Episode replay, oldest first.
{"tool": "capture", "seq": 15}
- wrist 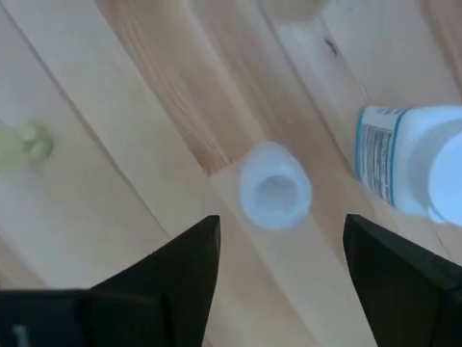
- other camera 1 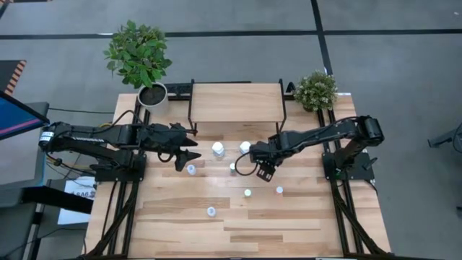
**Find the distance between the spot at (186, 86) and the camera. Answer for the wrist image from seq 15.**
18.6 cm

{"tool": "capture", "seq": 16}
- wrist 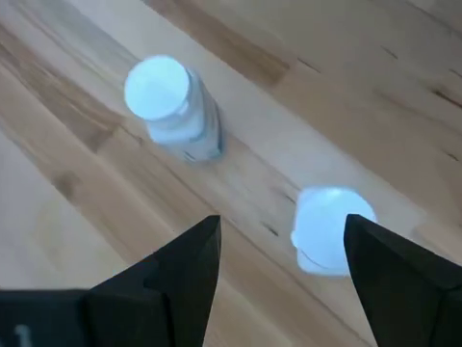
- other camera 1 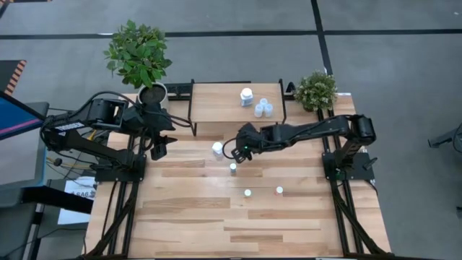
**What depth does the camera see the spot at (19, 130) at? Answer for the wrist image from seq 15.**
19.2 cm

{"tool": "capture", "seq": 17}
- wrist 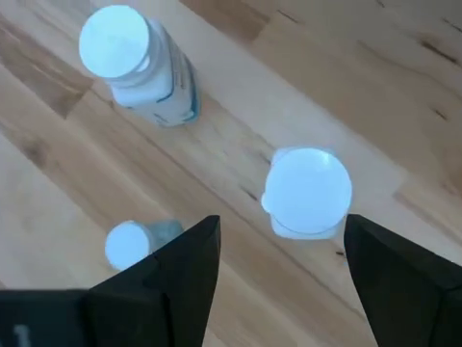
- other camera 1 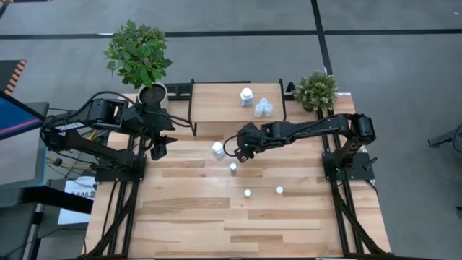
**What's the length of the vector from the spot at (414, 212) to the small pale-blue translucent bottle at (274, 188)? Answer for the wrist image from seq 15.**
6.3 cm

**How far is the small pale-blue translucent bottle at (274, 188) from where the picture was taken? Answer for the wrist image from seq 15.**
13.5 cm

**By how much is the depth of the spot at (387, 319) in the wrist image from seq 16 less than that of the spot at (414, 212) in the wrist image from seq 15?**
5.5 cm

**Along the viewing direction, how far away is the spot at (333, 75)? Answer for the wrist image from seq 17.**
22.2 cm

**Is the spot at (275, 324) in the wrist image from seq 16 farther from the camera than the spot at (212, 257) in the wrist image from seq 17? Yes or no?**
yes

